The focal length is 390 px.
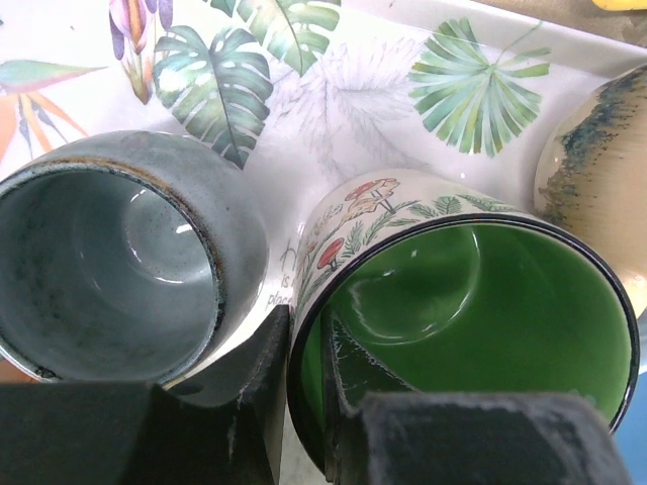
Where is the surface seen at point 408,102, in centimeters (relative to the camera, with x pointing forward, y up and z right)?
(19.9, 7.3, 4.1)

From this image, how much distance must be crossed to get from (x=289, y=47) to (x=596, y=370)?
18.3cm

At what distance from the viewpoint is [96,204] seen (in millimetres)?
174

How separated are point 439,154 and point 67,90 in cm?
18.7

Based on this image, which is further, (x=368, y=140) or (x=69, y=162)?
(x=368, y=140)

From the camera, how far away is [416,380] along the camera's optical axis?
0.177m

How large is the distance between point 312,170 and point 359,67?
55 mm

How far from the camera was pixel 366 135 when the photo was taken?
0.201 metres

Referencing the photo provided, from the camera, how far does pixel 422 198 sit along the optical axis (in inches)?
5.28

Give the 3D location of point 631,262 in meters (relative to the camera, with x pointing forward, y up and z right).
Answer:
(0.143, -0.006, 0.111)

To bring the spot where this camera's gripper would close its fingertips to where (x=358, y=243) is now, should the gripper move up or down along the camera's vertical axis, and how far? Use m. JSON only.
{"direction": "up", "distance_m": 0.026}

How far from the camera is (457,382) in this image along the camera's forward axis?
6.57 inches

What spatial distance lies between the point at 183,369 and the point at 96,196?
0.305 ft

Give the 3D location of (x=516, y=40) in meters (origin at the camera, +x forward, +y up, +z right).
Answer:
(0.191, 0.100, 0.092)

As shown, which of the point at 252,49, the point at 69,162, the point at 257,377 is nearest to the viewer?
the point at 257,377

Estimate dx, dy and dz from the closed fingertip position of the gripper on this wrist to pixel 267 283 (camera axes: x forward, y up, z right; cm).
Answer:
(6.8, 0.4, -2.5)

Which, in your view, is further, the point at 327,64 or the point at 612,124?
the point at 327,64

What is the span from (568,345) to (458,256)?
0.066 meters

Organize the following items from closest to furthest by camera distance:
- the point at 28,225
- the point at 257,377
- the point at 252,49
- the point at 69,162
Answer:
the point at 257,377, the point at 69,162, the point at 28,225, the point at 252,49

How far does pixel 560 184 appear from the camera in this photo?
0.164 meters

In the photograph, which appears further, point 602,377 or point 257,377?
point 602,377

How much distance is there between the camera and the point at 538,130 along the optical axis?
208mm

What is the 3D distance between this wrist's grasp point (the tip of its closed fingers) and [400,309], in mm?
74

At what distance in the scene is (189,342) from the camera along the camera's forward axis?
0.532 feet

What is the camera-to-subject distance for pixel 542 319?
0.475 feet

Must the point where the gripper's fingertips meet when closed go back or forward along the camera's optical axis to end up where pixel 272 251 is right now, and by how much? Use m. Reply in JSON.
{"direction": "forward", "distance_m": 0.064}
